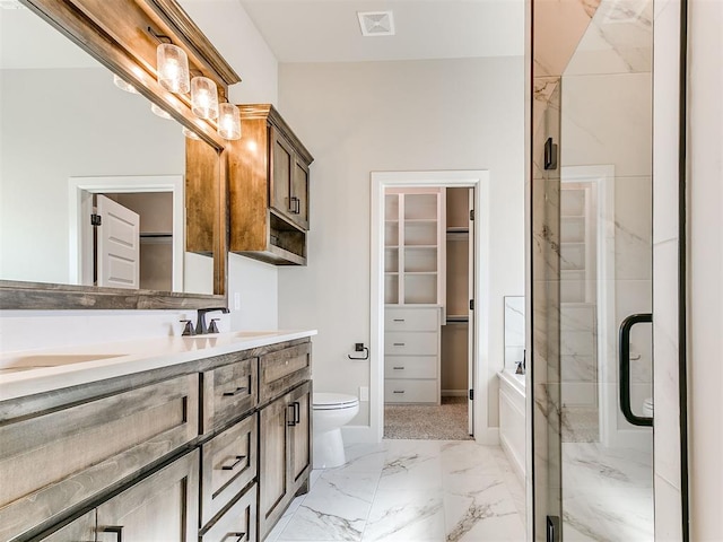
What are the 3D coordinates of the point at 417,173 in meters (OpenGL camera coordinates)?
(0.42, 0.74, -3.96)

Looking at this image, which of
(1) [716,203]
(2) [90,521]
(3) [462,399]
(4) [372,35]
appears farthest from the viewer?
(3) [462,399]

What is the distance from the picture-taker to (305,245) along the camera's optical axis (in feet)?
13.1

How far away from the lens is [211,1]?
2781 millimetres

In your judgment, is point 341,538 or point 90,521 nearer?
point 90,521

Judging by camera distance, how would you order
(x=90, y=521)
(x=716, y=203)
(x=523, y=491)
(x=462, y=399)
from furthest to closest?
(x=462, y=399) → (x=523, y=491) → (x=90, y=521) → (x=716, y=203)

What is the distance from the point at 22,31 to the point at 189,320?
137 centimetres

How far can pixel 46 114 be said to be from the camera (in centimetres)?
155

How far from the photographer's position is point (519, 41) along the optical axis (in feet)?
12.1

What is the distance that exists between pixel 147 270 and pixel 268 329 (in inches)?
70.4

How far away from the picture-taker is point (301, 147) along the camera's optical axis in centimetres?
366

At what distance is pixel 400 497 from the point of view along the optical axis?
9.21 feet

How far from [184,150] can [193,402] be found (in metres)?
1.35

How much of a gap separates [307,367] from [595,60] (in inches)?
82.3

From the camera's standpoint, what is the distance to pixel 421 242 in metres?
5.58

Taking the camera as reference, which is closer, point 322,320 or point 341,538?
point 341,538

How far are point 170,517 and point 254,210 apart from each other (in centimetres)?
180

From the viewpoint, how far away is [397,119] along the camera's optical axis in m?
3.99

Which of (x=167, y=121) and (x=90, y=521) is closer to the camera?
(x=90, y=521)

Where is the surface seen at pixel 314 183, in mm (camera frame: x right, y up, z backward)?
(-361, 675, -4023)

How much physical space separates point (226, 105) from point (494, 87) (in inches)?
85.8

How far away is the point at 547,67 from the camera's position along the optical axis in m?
1.64

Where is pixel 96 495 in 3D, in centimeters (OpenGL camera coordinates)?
(-54, -46, -107)
